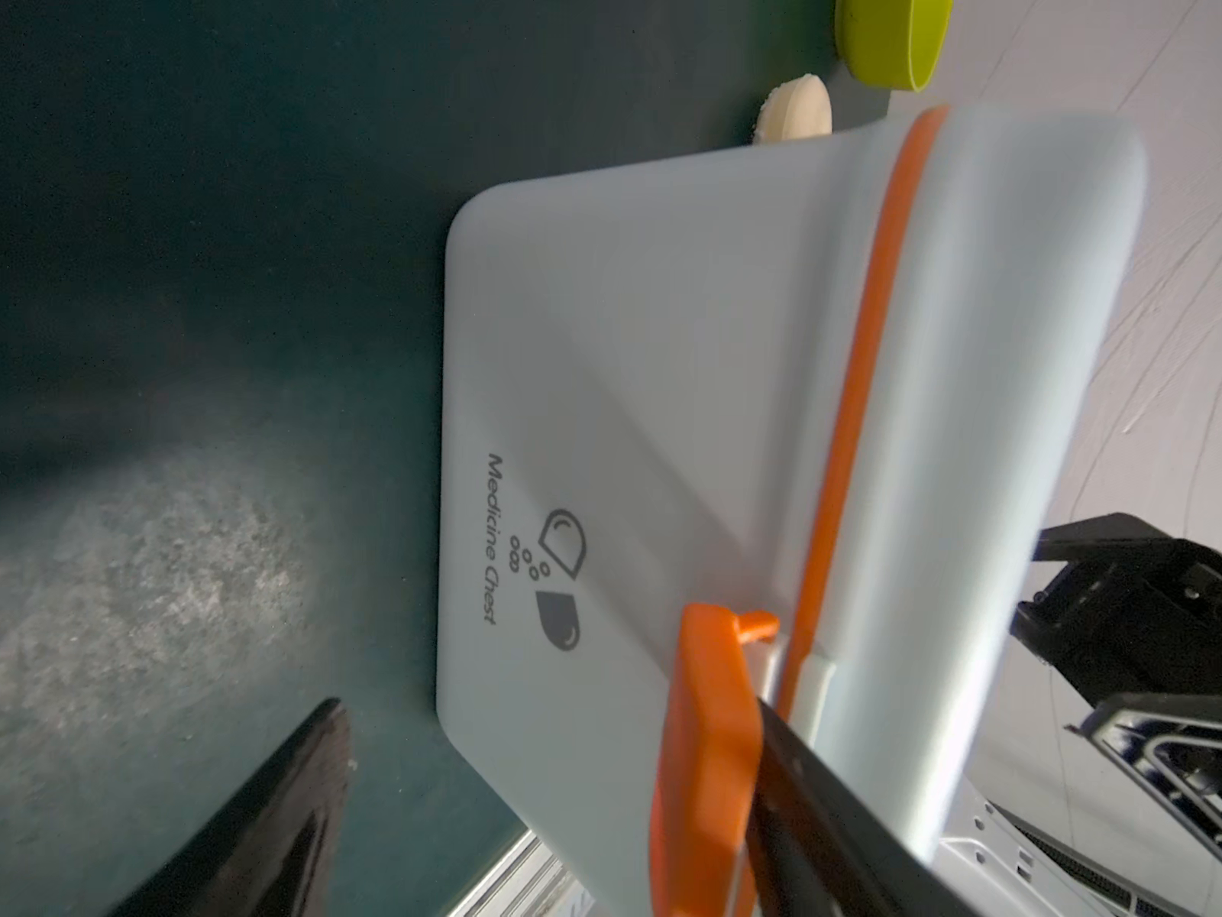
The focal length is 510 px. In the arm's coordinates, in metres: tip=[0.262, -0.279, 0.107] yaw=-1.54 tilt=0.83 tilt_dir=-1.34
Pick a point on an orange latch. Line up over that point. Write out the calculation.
Orange latch: at (703, 761)
Where the gripper would land: (541, 735)
Error right in the picture ≈ 0.005 m
Error up in the picture ≈ 0.010 m, ignoring height (the point only appears below the landing spot because of the viewpoint)
Picture right, in the arm's axes = (cos(yaw), sin(yaw)) = (cos(-1.54), sin(-1.54)) = (0.031, -1.000)
Picture up, in the arm's axes = (-sin(yaw), cos(yaw)) = (1.000, 0.031)
Move = error right * picture right + error up * picture up = 0.005 * (0.031, -1.000) + 0.010 * (1.000, 0.031) = (0.010, -0.005) m
New position = tip + move = (0.262, -0.279) + (0.010, -0.005) = (0.272, -0.284) m
Distance to move = sqrt(0.010^2 + (-0.005)^2) = 0.011 m
Lined up before moving (within 0.02 m)? 0.011 < 0.02, so yes
